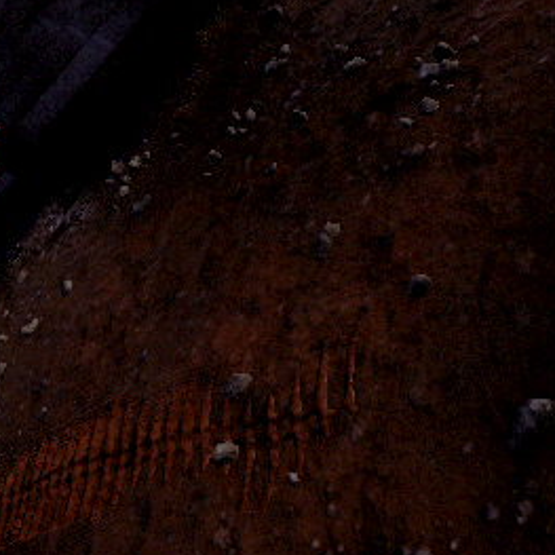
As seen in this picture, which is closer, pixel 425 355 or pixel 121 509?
pixel 425 355

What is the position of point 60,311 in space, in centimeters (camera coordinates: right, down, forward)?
(-203, 32, 631)

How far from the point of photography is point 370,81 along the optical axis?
404cm

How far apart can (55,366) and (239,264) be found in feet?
8.01

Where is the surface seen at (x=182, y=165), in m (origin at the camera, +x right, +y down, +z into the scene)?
(-0.82, -0.97, 5.84)

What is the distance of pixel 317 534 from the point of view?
7.98 ft

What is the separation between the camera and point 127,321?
5058mm

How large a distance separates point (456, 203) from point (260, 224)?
5.03 ft

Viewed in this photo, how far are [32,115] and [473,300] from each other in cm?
807

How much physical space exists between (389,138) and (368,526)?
202 centimetres

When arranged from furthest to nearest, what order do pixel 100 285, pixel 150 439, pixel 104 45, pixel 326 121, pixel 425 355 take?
pixel 104 45 > pixel 100 285 > pixel 326 121 > pixel 150 439 > pixel 425 355

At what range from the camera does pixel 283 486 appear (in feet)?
8.78

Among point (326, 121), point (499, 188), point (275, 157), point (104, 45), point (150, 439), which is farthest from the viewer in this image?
point (104, 45)

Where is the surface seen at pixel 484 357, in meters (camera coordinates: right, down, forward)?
(0.72, 0.28, 2.34)

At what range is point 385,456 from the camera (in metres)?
2.43

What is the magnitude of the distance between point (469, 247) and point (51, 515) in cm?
285

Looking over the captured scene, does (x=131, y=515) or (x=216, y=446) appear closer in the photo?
(x=216, y=446)

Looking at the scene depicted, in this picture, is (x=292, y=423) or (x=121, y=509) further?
(x=121, y=509)

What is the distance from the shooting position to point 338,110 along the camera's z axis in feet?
13.6

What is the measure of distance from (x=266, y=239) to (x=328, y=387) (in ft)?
4.46

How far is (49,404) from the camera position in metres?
5.32

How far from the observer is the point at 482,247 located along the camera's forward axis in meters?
2.63

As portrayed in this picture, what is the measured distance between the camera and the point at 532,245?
245cm
